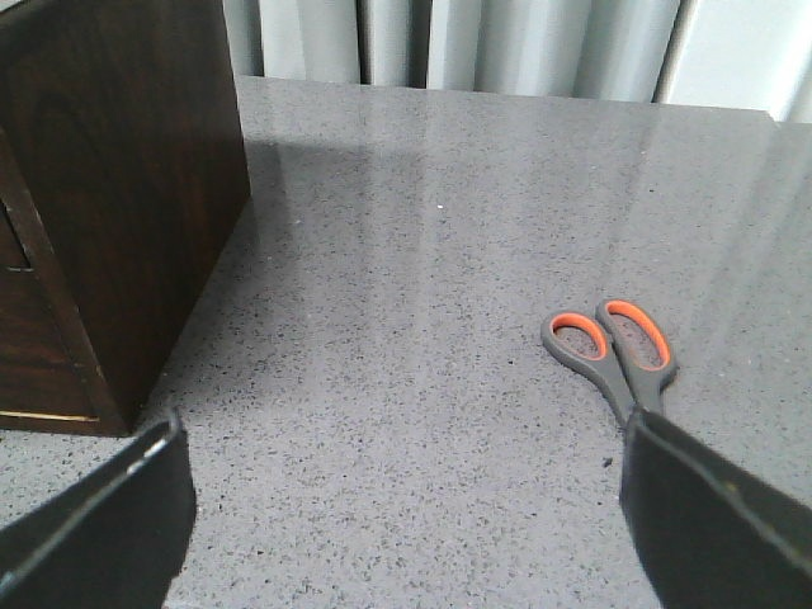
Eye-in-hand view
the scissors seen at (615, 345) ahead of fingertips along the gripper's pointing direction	0.253 m
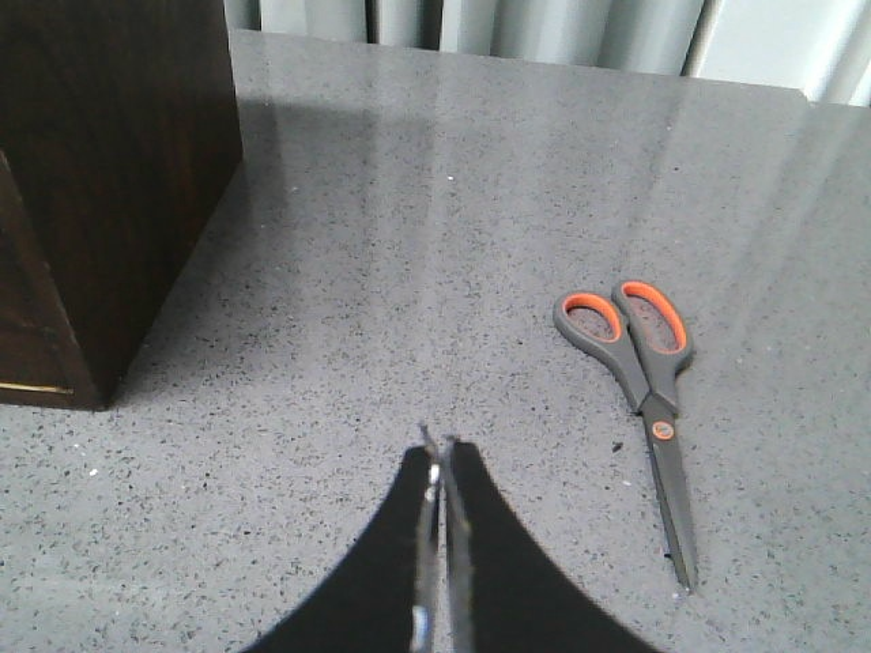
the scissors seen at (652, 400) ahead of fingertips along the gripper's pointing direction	0.216 m
